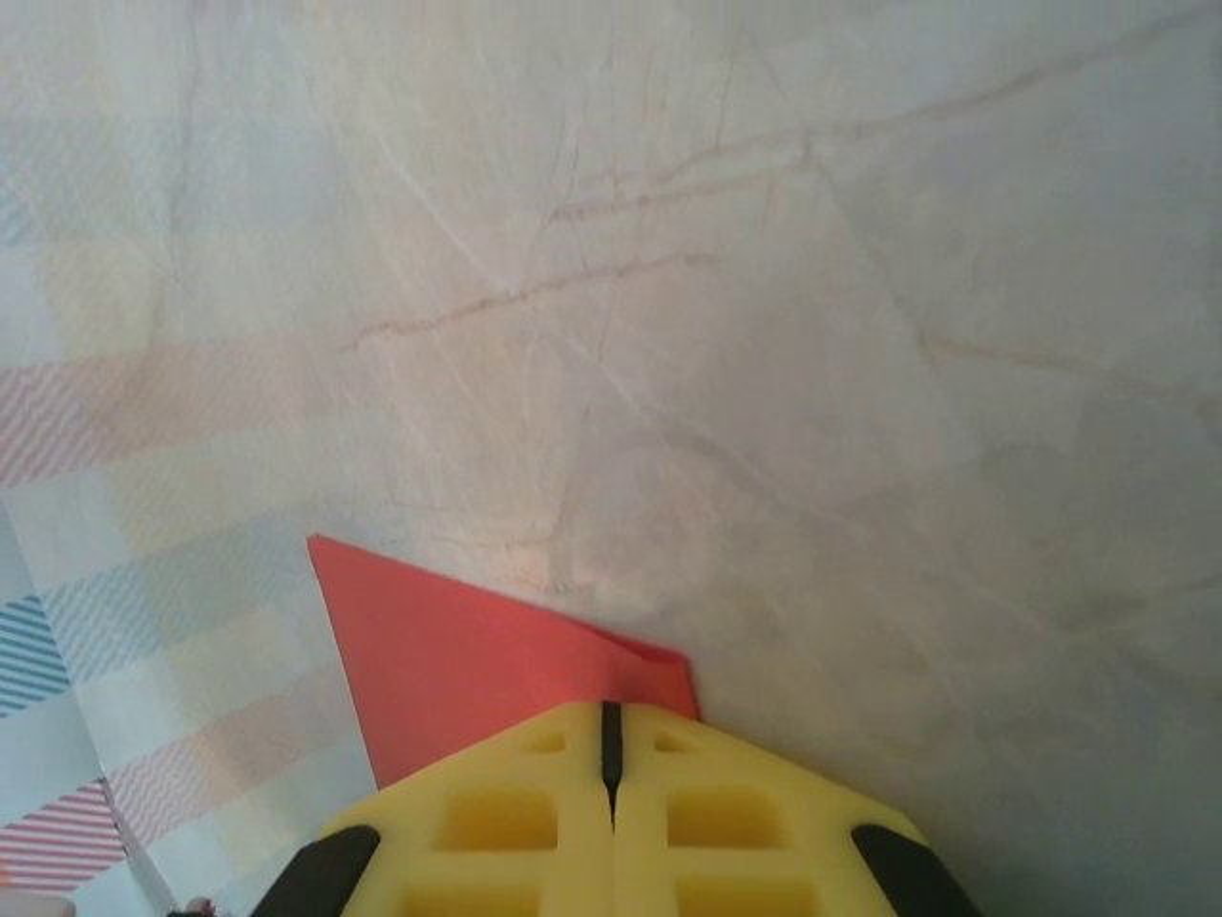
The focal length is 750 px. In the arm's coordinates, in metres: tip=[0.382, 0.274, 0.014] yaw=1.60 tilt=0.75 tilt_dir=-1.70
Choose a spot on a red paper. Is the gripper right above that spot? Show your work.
Red paper: pixel (451, 660)
Going straight down, the gripper lands at: (629, 732)
Offset right in the picture: about -0.038 m
Offset up in the picture: about -0.006 m, after correcting for the viewing angle (in raw pixels, the point is above the landing spot)
Picture right, in the arm's axes = (cos(yaw), sin(yaw)) = (cos(1.60), sin(1.60)) = (-0.029, 1.000)
Picture up, in the arm's axes = (-sin(yaw), cos(yaw)) = (-1.000, -0.029)
Move = offset right * picture right + offset up * picture up = -0.038 * (-0.029, 1.000) + (-0.006) * (-1.000, -0.029) = (0.007, -0.038) m
New position = tip + move = (0.382, 0.274) + (0.007, -0.038) = (0.389, 0.236) m
Length of the move = sqrt(0.007^2 + (-0.038)^2) = 0.039 m
Lined up (within 0.02 m)? 0.039 >= 0.02, so no
